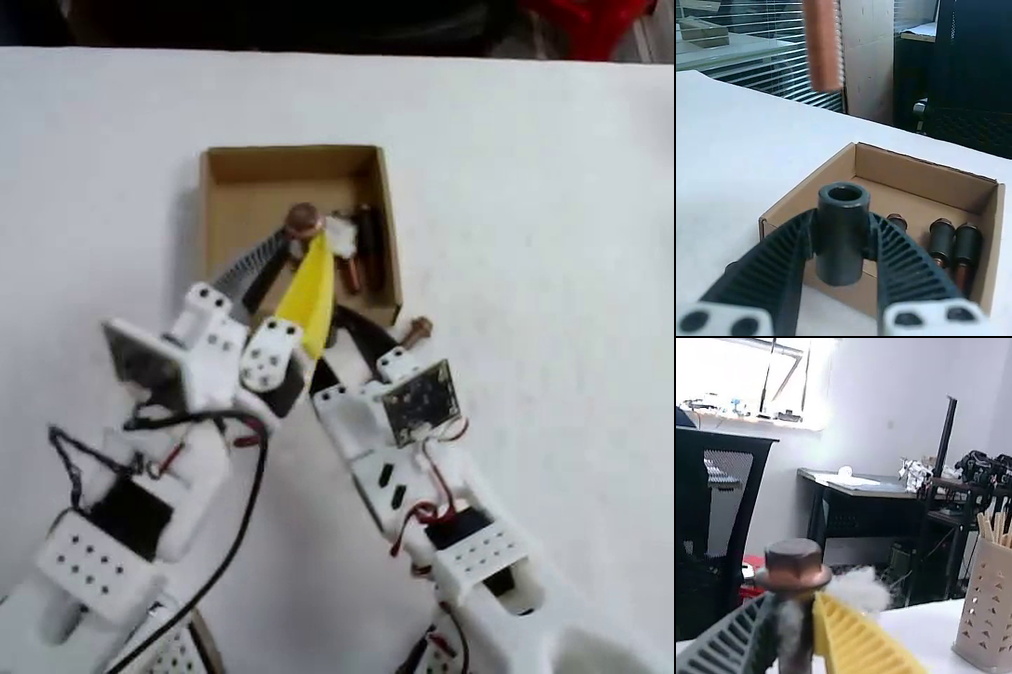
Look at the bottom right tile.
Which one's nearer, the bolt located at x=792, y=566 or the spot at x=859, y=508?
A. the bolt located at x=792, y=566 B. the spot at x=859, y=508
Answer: A
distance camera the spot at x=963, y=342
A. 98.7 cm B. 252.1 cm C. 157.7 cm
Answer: B
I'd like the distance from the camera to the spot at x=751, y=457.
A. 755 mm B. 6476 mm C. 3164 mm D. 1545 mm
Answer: A
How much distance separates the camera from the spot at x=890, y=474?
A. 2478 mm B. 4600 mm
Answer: A
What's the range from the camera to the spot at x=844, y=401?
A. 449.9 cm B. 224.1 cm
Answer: B
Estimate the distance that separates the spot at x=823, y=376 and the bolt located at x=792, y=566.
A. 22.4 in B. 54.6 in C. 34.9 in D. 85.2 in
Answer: D
